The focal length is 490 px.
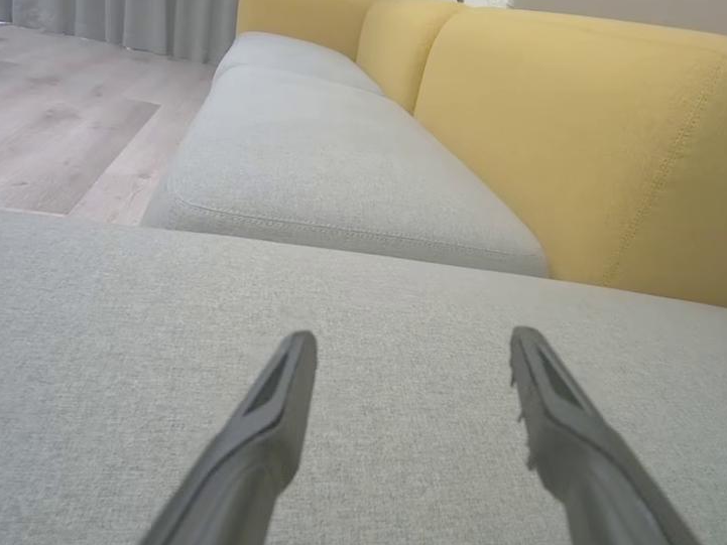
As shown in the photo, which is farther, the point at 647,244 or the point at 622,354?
the point at 647,244

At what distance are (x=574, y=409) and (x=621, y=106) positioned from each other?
748 mm

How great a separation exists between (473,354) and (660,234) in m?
0.473

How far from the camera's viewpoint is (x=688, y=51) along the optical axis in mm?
626

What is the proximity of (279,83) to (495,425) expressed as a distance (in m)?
1.149

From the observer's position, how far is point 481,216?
740 millimetres

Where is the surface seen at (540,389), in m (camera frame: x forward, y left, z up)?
(0.082, -0.031, -0.020)

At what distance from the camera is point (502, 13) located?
124.5 cm

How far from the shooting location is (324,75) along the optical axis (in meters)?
1.694

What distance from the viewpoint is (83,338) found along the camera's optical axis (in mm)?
286

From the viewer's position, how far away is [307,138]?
2.698ft

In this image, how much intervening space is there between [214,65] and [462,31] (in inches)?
102.63

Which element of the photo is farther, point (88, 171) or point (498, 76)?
point (88, 171)

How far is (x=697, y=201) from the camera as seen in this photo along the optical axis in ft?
2.066

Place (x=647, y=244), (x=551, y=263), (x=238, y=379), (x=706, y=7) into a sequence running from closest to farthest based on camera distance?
1. (x=238, y=379)
2. (x=647, y=244)
3. (x=551, y=263)
4. (x=706, y=7)

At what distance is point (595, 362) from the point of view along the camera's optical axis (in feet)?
1.192

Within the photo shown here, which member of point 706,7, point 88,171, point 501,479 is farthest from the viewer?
point 88,171

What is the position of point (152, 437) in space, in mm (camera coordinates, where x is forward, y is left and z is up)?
(234, 98, -77)

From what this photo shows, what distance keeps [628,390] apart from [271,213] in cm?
43.9

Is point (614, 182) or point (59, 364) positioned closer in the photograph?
point (59, 364)

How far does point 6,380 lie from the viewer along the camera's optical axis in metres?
0.249

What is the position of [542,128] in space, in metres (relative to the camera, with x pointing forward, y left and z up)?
(0.874, -0.323, 0.259)

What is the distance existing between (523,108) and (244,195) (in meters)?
0.603
